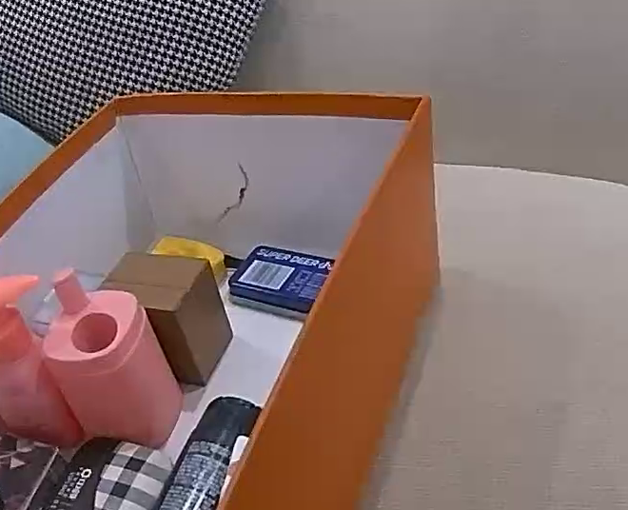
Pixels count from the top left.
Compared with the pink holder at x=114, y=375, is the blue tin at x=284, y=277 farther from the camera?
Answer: Yes.
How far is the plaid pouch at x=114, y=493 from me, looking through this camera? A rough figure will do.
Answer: 0.31 m.
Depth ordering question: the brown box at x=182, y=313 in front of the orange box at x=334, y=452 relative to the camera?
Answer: No.
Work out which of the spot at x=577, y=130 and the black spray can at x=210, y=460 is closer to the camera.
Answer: The black spray can at x=210, y=460.
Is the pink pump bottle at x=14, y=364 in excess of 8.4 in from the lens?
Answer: Yes.
